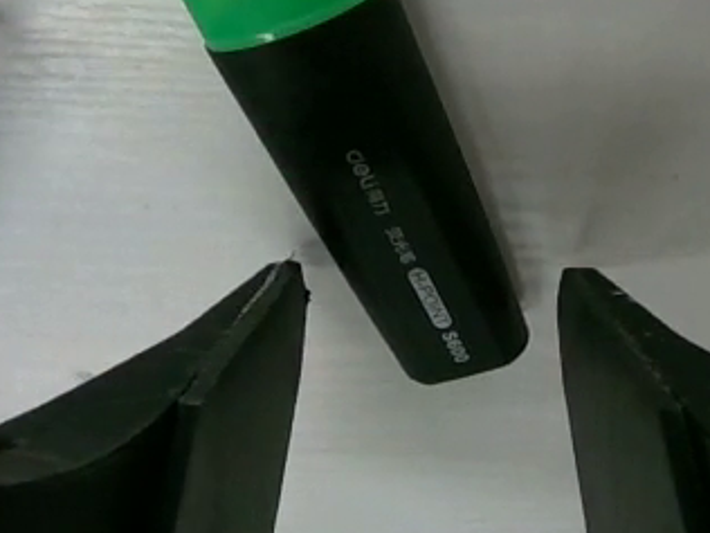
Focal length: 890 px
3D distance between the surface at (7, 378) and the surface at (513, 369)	10 cm
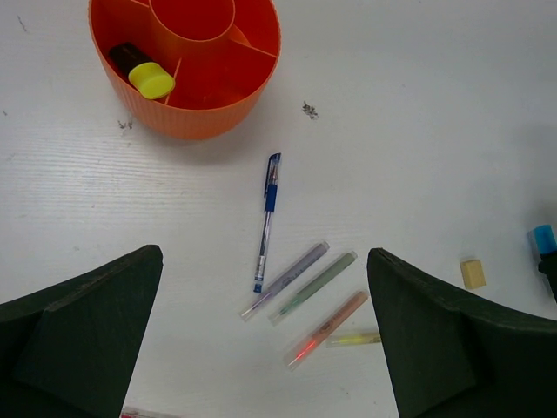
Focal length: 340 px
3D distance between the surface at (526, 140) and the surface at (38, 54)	61 cm
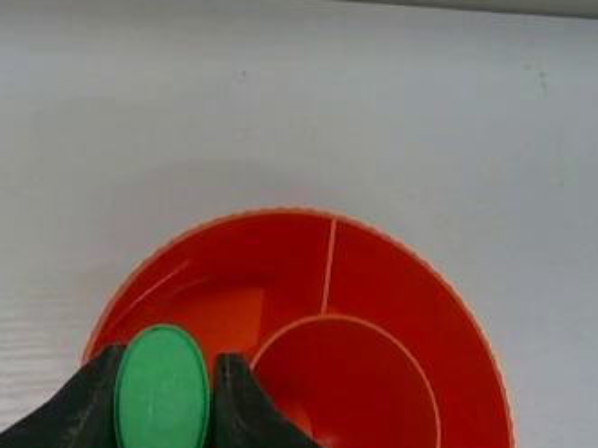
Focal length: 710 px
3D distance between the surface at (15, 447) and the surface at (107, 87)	28 cm
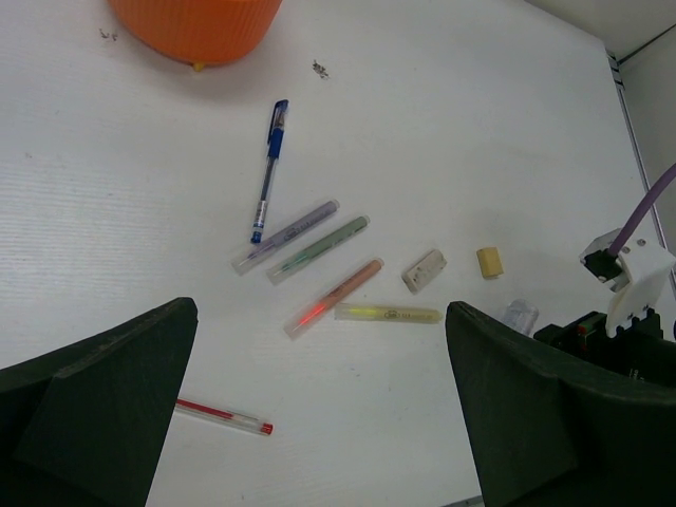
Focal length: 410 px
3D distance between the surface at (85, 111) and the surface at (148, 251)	12 cm
